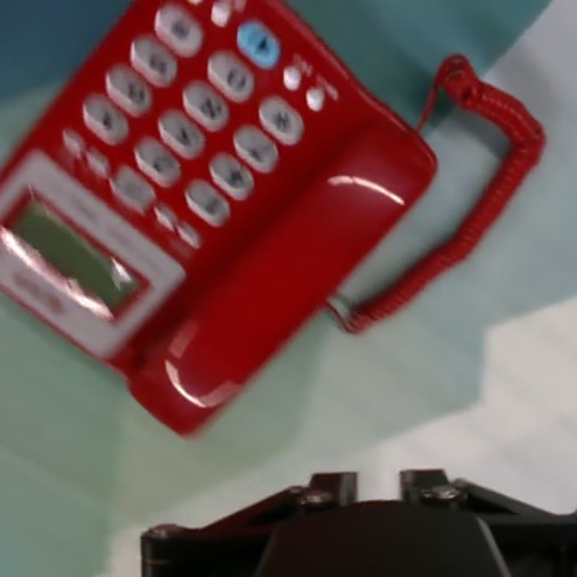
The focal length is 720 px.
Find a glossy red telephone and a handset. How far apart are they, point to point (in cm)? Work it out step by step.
Glossy red telephone: pixel (215, 173), depth ≈ 35.2 cm
Handset: pixel (279, 282), depth ≈ 37.5 cm
Difference across the image ≈ 5.9 cm
Depth difference = 37.5 - 35.2 = 2.3 cm
Straight-line distance = √(difference across the image² + depth difference²) = √(5.9² + 2.3²) = 6.3 cm
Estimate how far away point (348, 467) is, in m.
0.487
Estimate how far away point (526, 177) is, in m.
0.387
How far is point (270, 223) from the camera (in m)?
0.361
